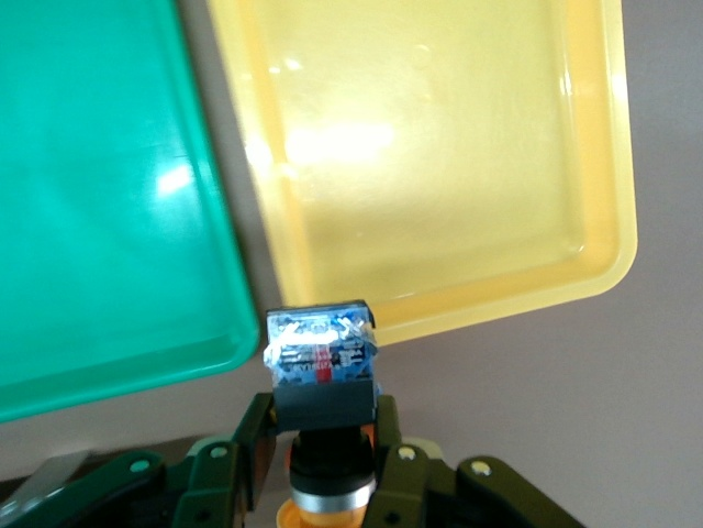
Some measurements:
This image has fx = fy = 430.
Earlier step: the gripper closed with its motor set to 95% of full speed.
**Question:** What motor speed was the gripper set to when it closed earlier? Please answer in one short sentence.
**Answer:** The motor was set to 95% of full speed.

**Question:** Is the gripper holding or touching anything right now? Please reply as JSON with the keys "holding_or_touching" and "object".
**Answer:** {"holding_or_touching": true, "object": "small blue and black item with a shiny clear surface"}

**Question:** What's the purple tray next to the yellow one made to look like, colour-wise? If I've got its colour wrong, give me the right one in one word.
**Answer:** Green

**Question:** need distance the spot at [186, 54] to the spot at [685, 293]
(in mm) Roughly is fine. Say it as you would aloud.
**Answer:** Four hundred thirty-two millimetres

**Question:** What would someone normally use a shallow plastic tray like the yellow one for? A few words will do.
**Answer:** Holding or sorting items

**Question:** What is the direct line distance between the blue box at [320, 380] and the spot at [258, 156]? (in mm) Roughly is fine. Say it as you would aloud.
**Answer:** One hundred eighty-two millimetres

